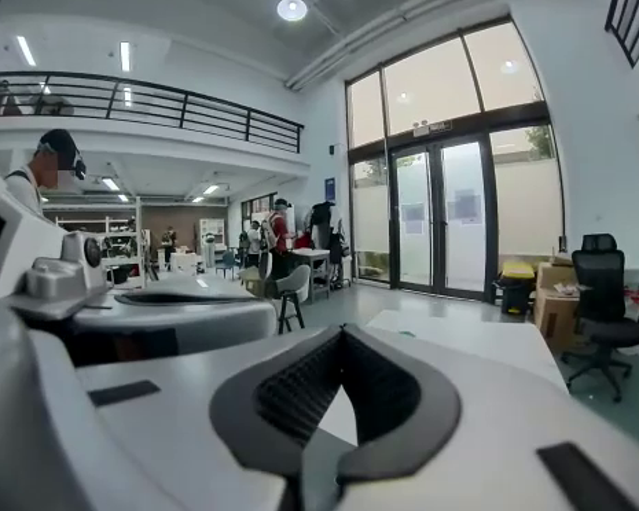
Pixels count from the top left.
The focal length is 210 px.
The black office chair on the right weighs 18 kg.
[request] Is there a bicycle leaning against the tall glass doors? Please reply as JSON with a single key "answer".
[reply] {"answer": "no"}
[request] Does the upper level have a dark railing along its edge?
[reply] Yes, it does
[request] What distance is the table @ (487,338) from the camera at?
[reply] 0.61 metres
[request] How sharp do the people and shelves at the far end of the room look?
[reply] Rather soft and blurry
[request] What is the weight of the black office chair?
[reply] 18 kg
